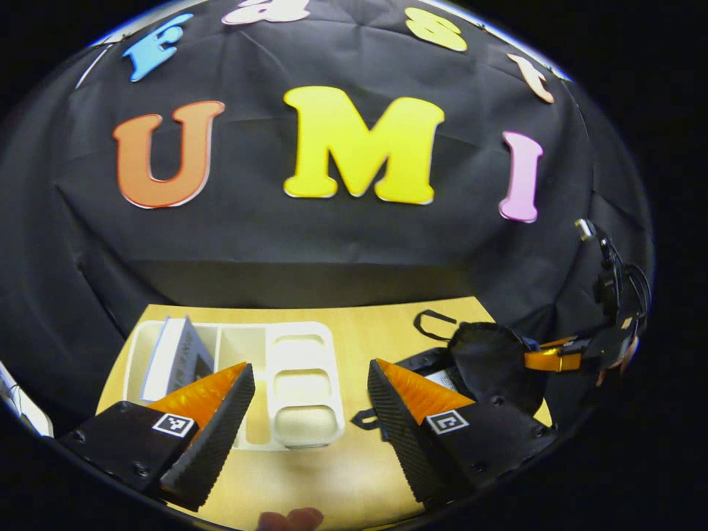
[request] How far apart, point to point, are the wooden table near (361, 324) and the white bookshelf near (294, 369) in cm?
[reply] 34.1
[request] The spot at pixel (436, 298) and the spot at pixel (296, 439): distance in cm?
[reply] 62.0
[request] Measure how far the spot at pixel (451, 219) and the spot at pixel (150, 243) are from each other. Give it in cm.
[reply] 74.8
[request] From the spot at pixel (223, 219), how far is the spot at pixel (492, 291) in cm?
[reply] 85.2
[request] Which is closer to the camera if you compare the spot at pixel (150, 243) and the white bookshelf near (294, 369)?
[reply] white bookshelf near (294, 369)
